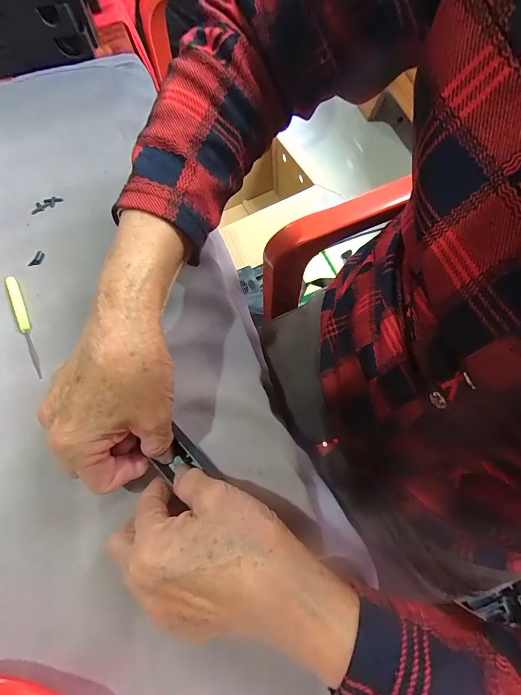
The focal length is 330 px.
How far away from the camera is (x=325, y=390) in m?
0.34

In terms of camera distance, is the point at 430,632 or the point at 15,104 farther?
the point at 15,104

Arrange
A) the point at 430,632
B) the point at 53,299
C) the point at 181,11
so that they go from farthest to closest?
the point at 181,11, the point at 53,299, the point at 430,632

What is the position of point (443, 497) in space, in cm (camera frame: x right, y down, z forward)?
(14.8, 12.1, 26.9)

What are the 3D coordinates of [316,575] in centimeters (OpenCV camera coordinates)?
(2.6, 10.5, 15.4)

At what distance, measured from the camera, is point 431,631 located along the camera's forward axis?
0.476 ft

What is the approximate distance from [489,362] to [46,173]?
1.506ft

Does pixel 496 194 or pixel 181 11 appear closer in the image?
pixel 496 194

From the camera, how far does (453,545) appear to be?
28.6 cm

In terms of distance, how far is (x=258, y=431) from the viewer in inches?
10.42

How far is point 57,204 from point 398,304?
36.7 centimetres

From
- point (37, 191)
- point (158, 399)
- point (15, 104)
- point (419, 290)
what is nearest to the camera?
point (158, 399)

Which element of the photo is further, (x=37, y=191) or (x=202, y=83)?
(x=37, y=191)

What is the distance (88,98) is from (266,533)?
0.53 m

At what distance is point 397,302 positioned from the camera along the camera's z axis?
27.7 centimetres

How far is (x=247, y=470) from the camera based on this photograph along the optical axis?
0.831 feet

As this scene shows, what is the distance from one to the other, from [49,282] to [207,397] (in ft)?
0.66

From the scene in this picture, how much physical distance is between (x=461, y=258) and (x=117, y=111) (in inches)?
17.74

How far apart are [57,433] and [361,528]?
284 millimetres

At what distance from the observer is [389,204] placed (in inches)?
14.78

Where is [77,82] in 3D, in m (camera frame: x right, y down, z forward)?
(-0.234, -0.338, 0.424)

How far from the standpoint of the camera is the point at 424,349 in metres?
0.23

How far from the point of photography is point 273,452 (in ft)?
0.85
